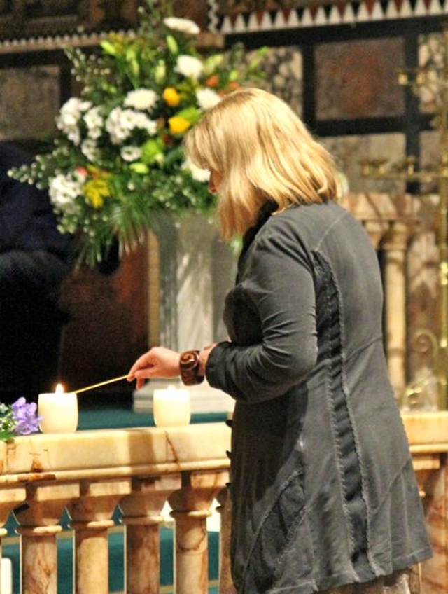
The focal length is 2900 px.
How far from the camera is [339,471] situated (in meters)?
5.87

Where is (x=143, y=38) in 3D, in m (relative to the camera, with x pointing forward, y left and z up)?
(14.24, 0.39, 1.27)

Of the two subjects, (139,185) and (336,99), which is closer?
(139,185)

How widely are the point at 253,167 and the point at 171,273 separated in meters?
8.84

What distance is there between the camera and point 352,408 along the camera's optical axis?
5879 mm

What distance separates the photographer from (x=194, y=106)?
13.5 m

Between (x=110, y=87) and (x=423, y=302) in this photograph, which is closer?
(x=110, y=87)

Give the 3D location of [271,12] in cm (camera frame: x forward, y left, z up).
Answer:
(1734, -29, 170)

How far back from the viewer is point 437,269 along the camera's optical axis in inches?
620

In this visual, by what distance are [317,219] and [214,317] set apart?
8999 millimetres

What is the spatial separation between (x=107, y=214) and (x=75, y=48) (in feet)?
16.1

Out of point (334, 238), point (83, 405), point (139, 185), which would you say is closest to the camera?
point (334, 238)

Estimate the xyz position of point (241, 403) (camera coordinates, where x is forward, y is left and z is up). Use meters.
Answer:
(5.95, -0.04, -0.22)

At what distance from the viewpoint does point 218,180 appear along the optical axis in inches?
236

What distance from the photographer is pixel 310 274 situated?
18.6 ft

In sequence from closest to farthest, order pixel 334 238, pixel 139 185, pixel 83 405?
pixel 334 238 → pixel 139 185 → pixel 83 405

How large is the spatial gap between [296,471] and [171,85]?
7921 mm

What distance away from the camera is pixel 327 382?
231 inches

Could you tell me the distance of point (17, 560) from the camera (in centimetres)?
891

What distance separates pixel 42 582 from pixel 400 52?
10432mm

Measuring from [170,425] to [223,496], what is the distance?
0.78 ft

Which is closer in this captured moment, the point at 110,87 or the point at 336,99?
the point at 110,87

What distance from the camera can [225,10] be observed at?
17531 millimetres
